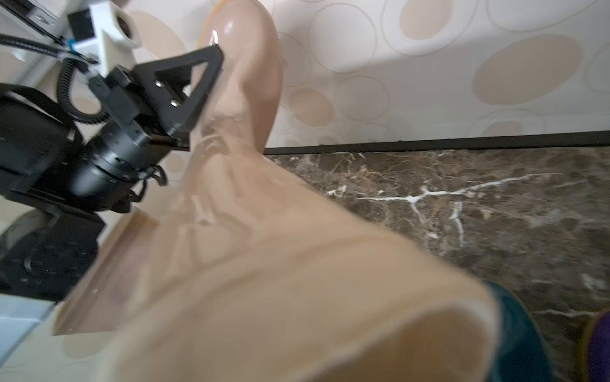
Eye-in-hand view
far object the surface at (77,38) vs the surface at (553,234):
the surface at (553,234)
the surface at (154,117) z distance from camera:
20 cm
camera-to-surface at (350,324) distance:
8 cm
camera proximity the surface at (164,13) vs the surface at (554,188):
the surface at (554,188)
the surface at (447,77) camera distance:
33 cm
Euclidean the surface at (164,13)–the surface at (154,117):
28 cm
